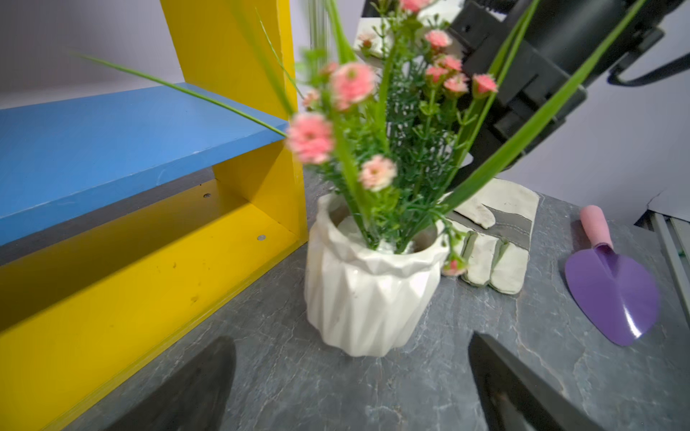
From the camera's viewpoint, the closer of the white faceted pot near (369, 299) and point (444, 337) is the white faceted pot near (369, 299).
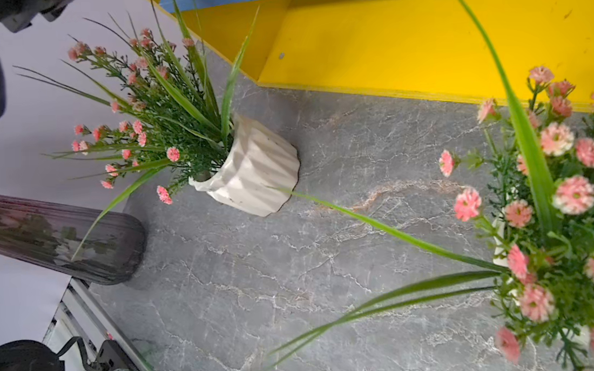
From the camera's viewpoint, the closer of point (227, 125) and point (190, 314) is point (227, 125).
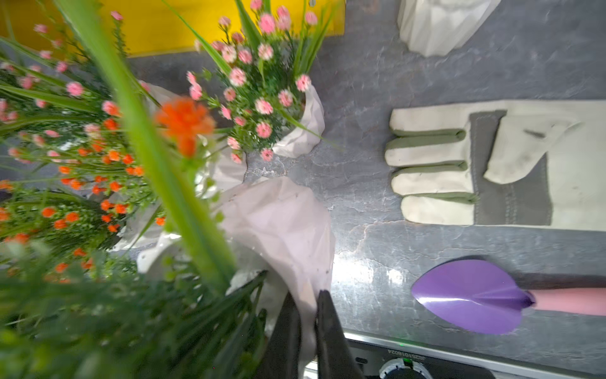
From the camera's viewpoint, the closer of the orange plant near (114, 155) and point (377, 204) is the orange plant near (114, 155).
